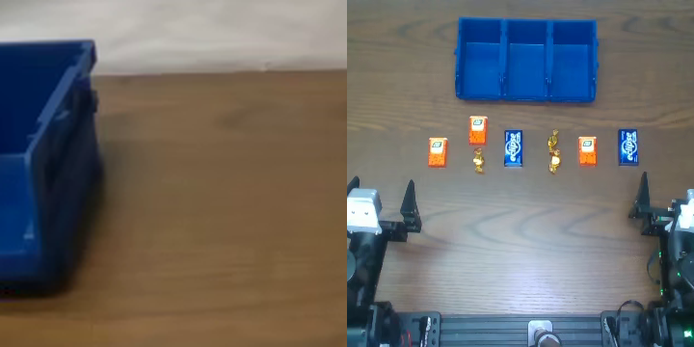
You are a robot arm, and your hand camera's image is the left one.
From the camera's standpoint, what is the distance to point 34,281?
0.382 m

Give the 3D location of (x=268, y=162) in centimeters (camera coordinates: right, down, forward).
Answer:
(6.6, -0.7, 48.7)

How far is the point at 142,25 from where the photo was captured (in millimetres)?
594

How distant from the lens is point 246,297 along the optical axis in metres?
0.373

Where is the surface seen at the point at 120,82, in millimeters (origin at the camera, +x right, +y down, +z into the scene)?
(-41, -76, 619)

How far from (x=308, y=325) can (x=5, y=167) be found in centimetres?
24.6

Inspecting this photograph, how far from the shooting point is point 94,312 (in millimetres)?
374

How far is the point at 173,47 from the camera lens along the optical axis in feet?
1.979

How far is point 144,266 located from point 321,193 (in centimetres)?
12.3

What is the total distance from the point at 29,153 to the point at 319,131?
0.778 feet

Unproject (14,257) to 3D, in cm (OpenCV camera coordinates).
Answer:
(-7.4, 4.0, 36.6)

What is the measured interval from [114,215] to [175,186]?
0.046m

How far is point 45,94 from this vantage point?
19.43 inches

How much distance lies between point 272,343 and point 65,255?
0.402 feet

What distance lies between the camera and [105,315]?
37.2cm

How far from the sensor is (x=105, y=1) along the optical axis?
23.04 inches

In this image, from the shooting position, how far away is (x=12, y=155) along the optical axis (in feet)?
1.689
